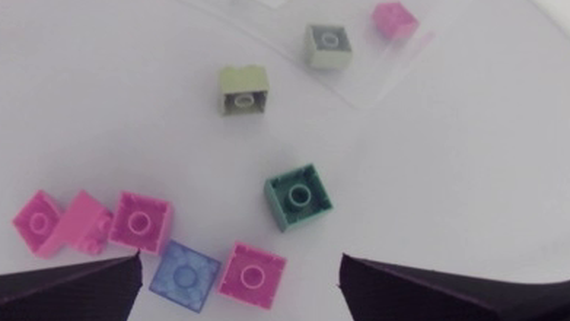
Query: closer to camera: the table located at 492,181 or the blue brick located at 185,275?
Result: I'd say the blue brick.
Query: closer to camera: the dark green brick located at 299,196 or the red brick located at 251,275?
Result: I'd say the red brick.
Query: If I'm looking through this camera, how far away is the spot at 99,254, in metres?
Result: About 0.179 m.
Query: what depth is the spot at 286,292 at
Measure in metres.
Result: Roughly 0.192 m from the viewpoint.
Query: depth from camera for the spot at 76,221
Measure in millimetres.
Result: It's roughly 158 mm from the lens.
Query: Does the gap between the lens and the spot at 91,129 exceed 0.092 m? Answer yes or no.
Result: yes
